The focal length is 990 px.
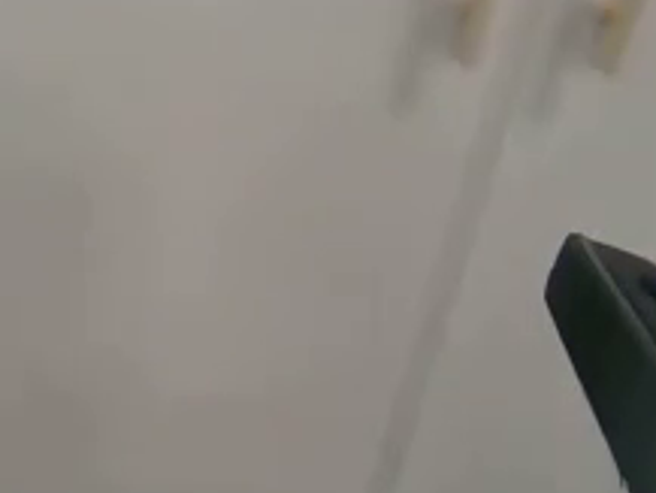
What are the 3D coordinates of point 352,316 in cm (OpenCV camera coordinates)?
(1.3, 4.8, 68.7)

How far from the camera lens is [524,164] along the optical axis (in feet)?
2.099

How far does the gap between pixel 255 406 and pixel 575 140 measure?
280 millimetres

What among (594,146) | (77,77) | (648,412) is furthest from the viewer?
(594,146)

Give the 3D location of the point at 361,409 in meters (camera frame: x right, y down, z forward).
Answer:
(0.022, 0.121, 0.744)

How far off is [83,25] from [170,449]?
341 mm

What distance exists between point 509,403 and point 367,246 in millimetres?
196

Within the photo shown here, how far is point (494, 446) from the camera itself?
0.794 metres

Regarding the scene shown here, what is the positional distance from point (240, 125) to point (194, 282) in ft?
0.384

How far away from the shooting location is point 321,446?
75.9cm

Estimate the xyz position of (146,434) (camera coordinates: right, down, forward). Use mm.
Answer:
(-135, 140, 720)

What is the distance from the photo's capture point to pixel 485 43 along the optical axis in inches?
23.04

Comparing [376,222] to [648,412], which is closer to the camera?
[648,412]

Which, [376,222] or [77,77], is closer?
[77,77]

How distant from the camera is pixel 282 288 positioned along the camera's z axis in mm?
662

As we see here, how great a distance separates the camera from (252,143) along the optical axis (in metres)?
0.592

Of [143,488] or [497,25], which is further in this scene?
[143,488]

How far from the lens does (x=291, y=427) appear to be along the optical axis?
2.434 ft

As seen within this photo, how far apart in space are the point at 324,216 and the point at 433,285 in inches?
3.88

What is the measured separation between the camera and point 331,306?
67.8 centimetres

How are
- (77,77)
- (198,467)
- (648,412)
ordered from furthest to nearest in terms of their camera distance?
(198,467)
(77,77)
(648,412)

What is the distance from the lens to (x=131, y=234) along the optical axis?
61.3 centimetres

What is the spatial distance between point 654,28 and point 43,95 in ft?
1.122
